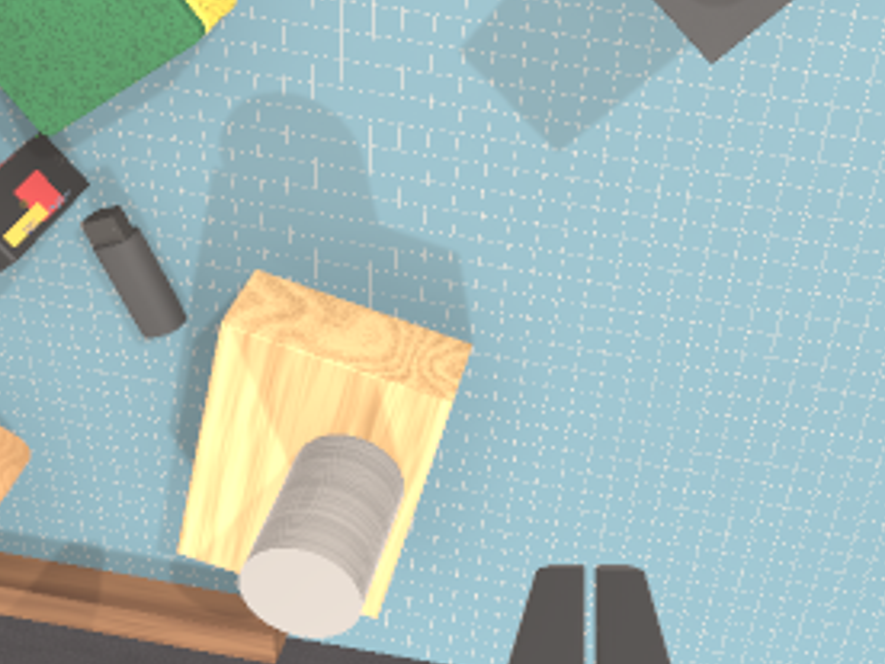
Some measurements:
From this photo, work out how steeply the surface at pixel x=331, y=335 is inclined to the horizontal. Approx. 90°
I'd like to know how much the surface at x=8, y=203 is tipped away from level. Approx. 90°
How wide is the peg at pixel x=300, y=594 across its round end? Approx. 4.0 centimetres
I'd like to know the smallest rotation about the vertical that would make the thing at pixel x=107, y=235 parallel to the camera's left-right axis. Approx. 70°
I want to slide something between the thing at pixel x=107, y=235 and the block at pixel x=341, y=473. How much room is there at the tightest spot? Approx. 1.9 centimetres
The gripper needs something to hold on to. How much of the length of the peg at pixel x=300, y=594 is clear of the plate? Approx. 5.6 centimetres
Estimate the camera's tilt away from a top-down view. Approx. 37°
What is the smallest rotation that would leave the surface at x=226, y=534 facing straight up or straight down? Approx. 0°
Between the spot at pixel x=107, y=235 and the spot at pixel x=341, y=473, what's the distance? Approx. 11.3 centimetres
